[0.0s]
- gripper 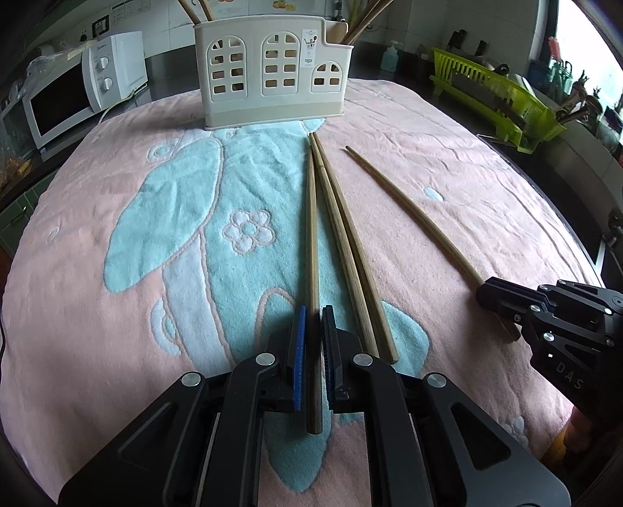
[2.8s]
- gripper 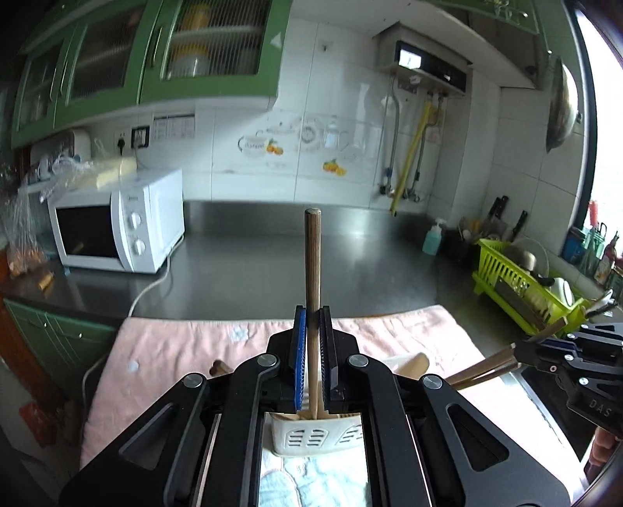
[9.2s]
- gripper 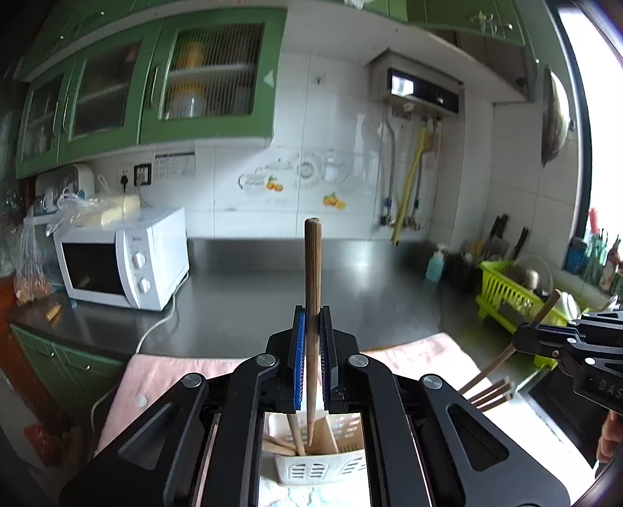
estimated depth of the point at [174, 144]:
728 millimeters
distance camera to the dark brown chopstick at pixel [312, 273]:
108 millimeters
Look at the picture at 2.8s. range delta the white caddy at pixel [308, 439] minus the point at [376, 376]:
136 millimeters
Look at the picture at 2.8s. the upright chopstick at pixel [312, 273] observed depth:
107 millimeters
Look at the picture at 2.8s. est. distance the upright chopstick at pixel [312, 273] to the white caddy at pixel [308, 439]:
220 millimeters
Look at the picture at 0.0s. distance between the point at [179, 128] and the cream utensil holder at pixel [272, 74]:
146 millimeters
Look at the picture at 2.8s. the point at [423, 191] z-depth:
1015 millimeters
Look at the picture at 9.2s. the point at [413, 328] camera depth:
624 millimeters
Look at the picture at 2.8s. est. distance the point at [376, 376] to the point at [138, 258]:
674 millimeters
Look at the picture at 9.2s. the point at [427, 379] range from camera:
65 millimeters
